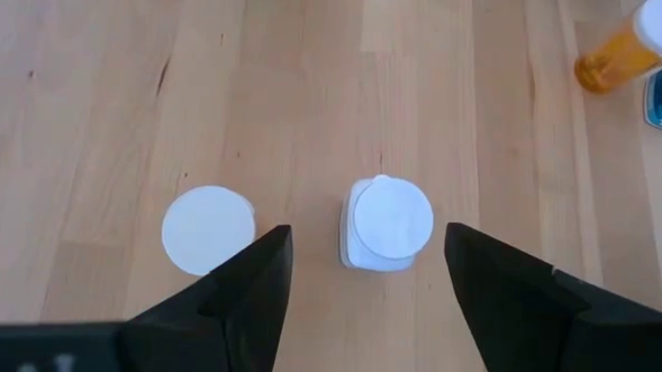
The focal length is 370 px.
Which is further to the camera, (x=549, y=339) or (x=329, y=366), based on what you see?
(x=329, y=366)

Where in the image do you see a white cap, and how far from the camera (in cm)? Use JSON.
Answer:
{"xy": [207, 230], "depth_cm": 18.3}

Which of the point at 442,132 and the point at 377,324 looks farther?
the point at 442,132

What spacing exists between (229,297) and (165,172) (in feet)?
0.706

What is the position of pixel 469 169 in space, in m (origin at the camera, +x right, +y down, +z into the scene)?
(0.105, -0.013, 0.271)

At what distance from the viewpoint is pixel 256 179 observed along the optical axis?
258 millimetres

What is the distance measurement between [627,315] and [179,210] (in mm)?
179

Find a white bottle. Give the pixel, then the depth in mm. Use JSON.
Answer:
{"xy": [387, 226], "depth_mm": 173}

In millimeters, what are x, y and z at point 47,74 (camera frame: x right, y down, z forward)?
(-205, -80, 263)

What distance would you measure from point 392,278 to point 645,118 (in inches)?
10.02

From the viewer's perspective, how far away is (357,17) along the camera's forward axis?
29.3cm

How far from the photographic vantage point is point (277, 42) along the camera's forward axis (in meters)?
0.283

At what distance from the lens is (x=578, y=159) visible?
0.280 metres

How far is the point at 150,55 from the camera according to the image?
0.893 ft

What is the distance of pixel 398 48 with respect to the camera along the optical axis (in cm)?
29.0

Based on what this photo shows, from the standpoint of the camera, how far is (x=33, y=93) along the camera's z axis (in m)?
0.259

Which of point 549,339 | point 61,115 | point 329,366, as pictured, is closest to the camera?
point 549,339

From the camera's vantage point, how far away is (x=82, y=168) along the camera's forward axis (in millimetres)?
251

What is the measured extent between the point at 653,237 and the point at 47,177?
442mm
